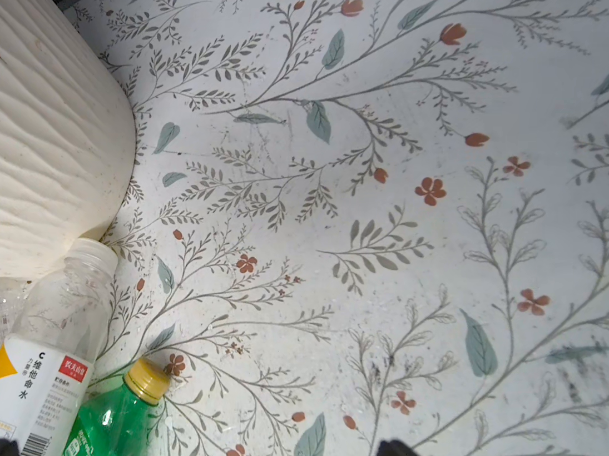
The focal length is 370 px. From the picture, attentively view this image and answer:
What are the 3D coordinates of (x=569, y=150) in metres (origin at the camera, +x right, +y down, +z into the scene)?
(0.143, -0.040, 0.267)

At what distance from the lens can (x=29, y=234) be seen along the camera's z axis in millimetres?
230

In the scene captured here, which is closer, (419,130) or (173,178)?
(419,130)

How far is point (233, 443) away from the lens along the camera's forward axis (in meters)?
0.25

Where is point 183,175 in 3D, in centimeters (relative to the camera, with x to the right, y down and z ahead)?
(-10.2, -4.2, 30.4)

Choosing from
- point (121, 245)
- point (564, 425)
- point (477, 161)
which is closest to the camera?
point (564, 425)

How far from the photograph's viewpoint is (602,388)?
235 mm

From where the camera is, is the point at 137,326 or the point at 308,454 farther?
the point at 137,326

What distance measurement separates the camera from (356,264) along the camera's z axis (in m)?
0.27

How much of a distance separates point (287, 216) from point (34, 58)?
0.19 meters

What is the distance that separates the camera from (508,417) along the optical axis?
9.25 inches

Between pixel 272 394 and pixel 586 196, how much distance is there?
20.9 cm

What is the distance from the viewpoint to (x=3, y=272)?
249 millimetres

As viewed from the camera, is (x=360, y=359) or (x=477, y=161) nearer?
(x=360, y=359)

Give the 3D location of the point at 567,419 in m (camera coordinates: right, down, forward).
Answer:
(0.128, 0.093, 0.232)

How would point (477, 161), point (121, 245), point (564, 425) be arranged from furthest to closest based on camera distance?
point (121, 245), point (477, 161), point (564, 425)

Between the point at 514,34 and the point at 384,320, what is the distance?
0.19 metres

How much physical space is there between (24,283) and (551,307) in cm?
39.1

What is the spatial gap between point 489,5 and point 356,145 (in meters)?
0.12

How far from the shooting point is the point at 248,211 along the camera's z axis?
0.29 metres

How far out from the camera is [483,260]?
0.26 meters

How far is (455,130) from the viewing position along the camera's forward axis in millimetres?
280

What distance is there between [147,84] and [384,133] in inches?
8.42
